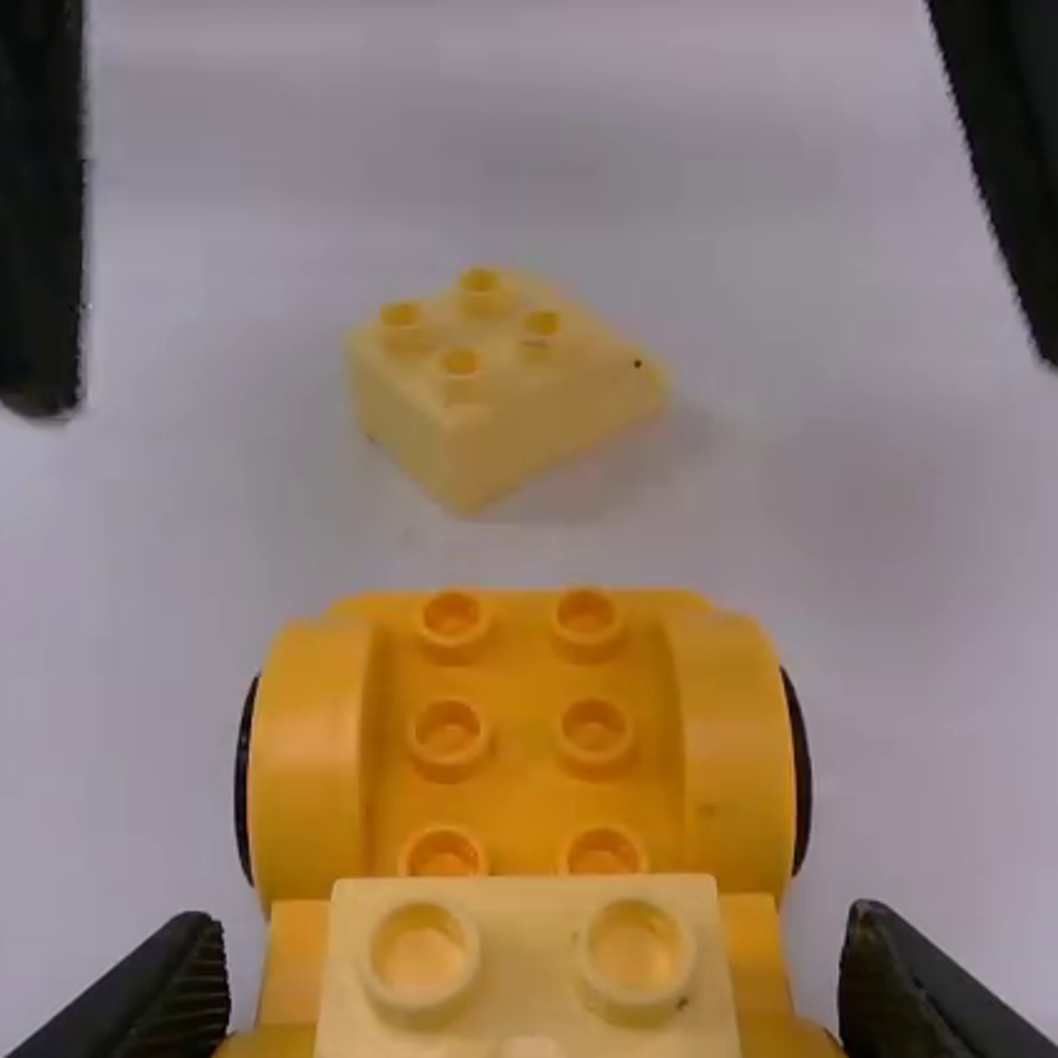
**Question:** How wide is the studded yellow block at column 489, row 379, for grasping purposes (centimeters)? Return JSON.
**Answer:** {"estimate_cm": 4.3}

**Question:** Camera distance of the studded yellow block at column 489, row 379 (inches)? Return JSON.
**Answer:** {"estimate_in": 6.1}

